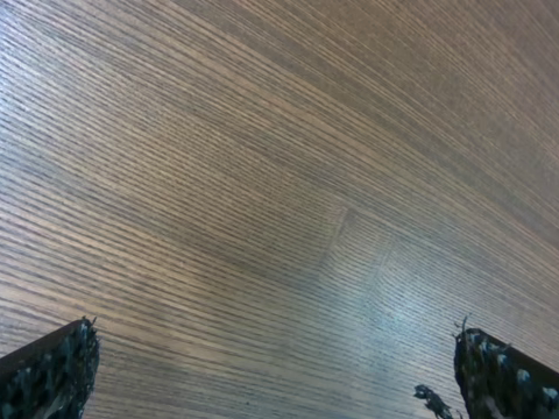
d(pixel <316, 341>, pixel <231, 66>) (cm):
14
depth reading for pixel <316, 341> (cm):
20
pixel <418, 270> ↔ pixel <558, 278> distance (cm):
14
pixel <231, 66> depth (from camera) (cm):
17
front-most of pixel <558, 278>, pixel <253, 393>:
pixel <253, 393>
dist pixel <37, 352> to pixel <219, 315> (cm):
10
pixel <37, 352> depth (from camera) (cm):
7
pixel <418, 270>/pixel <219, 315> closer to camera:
pixel <219, 315>
